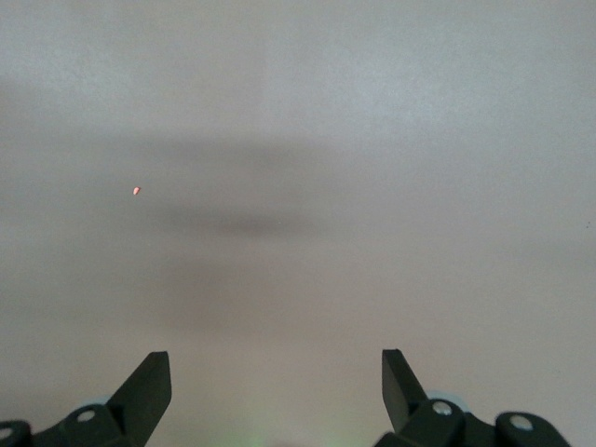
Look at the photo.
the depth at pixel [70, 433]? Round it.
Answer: approx. 0.10 metres
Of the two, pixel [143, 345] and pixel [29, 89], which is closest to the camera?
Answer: pixel [29, 89]
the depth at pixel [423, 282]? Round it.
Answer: approx. 0.55 metres
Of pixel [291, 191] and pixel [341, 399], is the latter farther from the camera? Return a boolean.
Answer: true
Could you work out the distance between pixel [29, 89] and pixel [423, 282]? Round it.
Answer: approx. 0.65 metres
